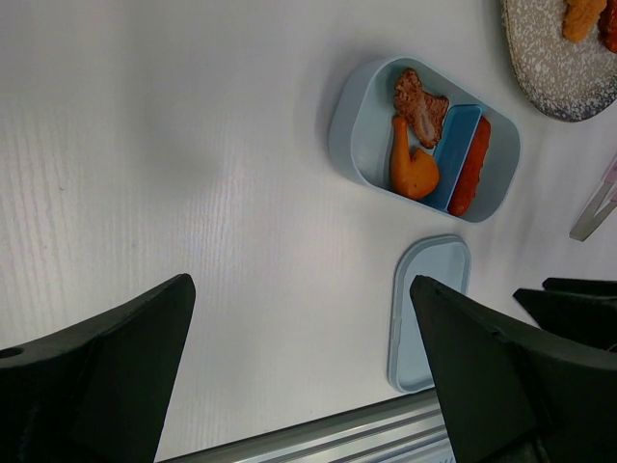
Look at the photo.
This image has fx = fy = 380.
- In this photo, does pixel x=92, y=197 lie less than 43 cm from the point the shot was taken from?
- yes
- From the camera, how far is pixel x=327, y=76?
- The image puts pixel x=327, y=76 at a depth of 29.1 cm.
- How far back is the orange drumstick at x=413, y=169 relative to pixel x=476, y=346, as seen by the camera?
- Subtracting the depth of pixel x=476, y=346 from that of the orange drumstick at x=413, y=169 gives 22.7 cm.
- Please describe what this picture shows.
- The picture shows dark gripper fingers above a pale table holding a grey-blue container with food-like items inside, a matching flat lid-like piece, and part of a speckled plate with more food-like items.
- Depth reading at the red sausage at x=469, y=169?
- The red sausage at x=469, y=169 is at a depth of 34.4 cm.
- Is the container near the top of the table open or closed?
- The container is open.
